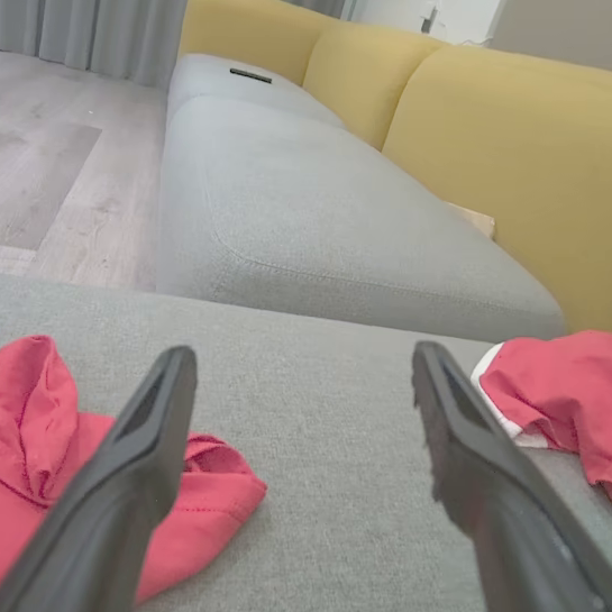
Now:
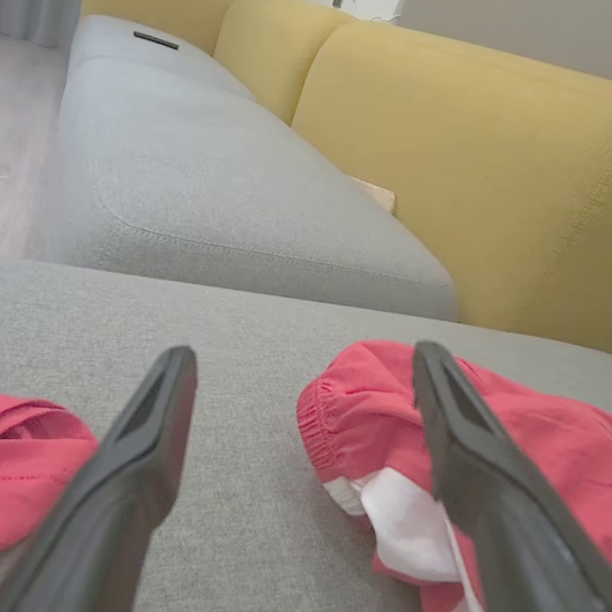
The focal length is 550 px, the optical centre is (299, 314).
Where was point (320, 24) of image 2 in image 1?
[411, 51]
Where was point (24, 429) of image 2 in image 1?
[193, 463]
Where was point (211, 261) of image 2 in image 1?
[320, 292]
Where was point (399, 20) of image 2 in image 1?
[492, 42]
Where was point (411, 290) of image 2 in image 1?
[519, 320]
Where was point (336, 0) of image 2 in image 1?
[424, 26]
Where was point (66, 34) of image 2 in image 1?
[165, 72]
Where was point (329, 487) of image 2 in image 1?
hidden
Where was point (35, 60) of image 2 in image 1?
[136, 98]
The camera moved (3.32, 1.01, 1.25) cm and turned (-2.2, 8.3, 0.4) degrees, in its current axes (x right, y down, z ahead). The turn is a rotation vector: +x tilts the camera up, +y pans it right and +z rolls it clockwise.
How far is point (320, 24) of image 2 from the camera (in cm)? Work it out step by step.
Same point in image 1: (411, 51)
Lens distortion: small
Corrected for the turn = (411, 51) rotated by (2.2, -8.3, -0.4) degrees = (329, 29)
Disparity in x = 329 - 320 = 9 px, too small to triangulate
Depth by eye ≈ 165.9 cm
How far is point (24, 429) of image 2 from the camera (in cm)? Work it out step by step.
Same point in image 1: (193, 463)
Lens distortion: small
Corrected for the turn = (193, 463) rotated by (2.2, -8.3, -0.4) degrees = (110, 447)
Disparity in x = 110 - 24 = 86 px
Pixels from centre = 110 - 299 = -189 px
Depth = (focal length · move right - pixels from centre · move ahead) / disparity = (550 · 3.32 - (-189) · 1.25) / 86 = (1826 - (-236.25)) / 86 = 2062.25 / 86 = 24.0 cm
